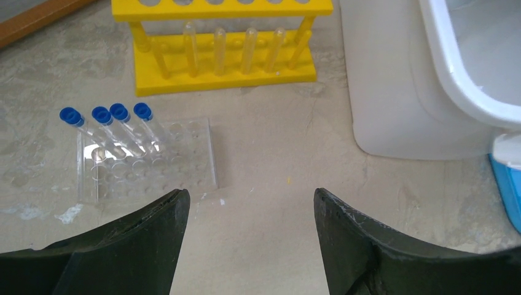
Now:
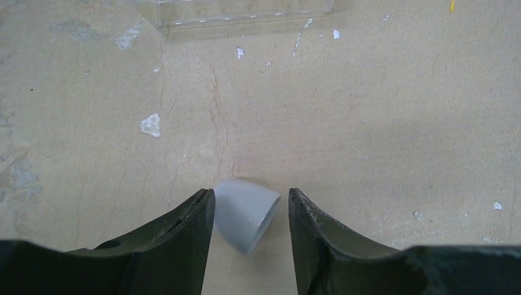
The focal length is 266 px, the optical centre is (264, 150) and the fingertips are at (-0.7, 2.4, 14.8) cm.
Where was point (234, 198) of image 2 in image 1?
out of view
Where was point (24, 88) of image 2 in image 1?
out of view
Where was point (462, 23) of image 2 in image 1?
[295, 190]
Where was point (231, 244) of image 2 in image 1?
out of view
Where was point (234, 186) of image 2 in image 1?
out of view
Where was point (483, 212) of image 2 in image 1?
out of view
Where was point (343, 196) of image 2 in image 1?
out of view
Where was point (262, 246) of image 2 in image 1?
out of view
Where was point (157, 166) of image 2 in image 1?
out of view
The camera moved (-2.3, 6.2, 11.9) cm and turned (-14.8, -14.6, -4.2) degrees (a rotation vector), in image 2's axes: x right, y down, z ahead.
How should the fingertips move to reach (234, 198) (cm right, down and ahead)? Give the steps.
In image 1: out of view, so can't triangulate
Estimated depth ~ 16.6 cm
Right of the camera = (x - centre x) * depth / focal length = (234 - 264) * 16.6 / 266 = -1.9 cm
Down from the camera = (y - centre y) * depth / focal length = (198 - 150) * 16.6 / 266 = 3.0 cm
From the fingertips = (right, down, depth) - fingertips = (-1.9, 3.0, 16.6) - (-0.7, 2.4, 14.8) = (-1.2, 0.6, 1.8) cm
Between the fingers? maybe
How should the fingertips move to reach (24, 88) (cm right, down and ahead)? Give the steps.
In image 1: out of view, so can't triangulate
Estimated depth ~ 20.3 cm
Right of the camera ~ -18.6 cm
Down from the camera ~ -4.8 cm
From the fingertips = (right, down, depth) - fingertips = (-18.6, -4.8, 20.3) - (-0.7, 2.4, 14.8) = (-17.9, -7.2, 5.5) cm
Between the fingers? no
